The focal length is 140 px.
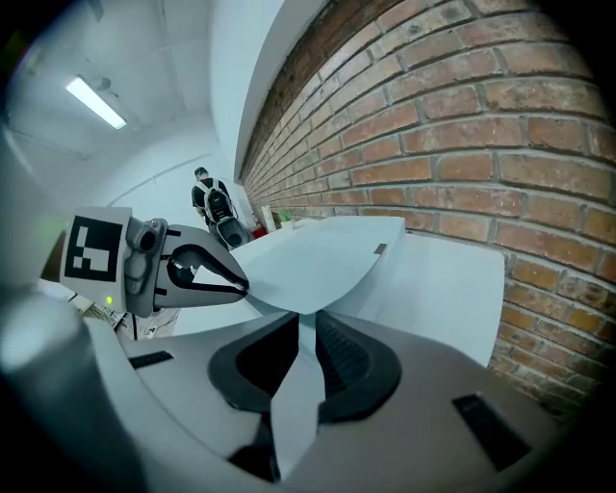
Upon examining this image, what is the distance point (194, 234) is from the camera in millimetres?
143

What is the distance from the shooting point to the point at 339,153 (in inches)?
16.41

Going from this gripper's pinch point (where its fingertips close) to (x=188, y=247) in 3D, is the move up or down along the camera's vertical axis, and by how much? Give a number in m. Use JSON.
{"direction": "up", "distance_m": 0.046}

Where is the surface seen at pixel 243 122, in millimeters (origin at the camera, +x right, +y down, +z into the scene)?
(-392, -740, 706)

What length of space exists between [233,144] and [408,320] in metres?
1.597

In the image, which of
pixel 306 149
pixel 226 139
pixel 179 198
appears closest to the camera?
pixel 306 149

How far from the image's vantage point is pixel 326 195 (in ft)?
1.873

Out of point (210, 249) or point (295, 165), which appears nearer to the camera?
point (210, 249)

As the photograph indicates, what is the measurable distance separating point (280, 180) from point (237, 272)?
2.865ft

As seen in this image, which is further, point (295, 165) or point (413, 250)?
point (295, 165)

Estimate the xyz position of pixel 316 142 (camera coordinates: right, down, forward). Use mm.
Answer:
(33, -369, 478)

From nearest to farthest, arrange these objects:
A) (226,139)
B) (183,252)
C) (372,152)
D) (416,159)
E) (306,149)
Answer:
(183,252) < (416,159) < (372,152) < (306,149) < (226,139)

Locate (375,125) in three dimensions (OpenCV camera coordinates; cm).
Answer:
(16.6, -28.1, 27.5)

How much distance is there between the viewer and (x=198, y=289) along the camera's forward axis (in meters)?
0.129

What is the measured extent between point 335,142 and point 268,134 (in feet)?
1.991

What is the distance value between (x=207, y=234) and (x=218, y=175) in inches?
116.69

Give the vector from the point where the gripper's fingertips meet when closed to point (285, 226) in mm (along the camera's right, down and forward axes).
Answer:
(-97, -126, 574)

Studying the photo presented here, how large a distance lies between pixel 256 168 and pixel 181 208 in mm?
2077

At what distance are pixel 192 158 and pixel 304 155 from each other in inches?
111.90

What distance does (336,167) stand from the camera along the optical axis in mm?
454

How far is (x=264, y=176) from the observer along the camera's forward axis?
117.8 centimetres

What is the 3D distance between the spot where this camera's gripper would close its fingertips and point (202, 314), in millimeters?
318

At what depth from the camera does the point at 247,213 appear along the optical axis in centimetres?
266.4

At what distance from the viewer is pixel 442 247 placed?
23.7cm

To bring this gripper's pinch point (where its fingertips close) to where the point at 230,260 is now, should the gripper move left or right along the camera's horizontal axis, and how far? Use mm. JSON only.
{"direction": "left", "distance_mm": 83}

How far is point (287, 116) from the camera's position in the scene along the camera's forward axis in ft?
1.764

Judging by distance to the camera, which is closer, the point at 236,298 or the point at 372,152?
the point at 236,298
